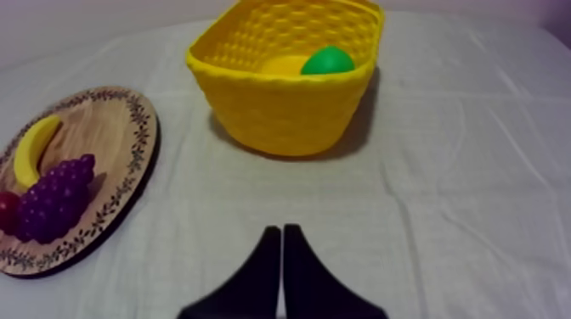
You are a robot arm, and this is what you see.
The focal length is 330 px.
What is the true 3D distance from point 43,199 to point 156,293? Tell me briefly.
Around 15.2 centimetres, point to point.
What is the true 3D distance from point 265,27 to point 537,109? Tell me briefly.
approx 41.7 centimetres
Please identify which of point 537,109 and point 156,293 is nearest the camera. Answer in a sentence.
It looks like point 156,293 is nearer.
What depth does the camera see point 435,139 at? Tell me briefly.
Approximately 35.5 centimetres.
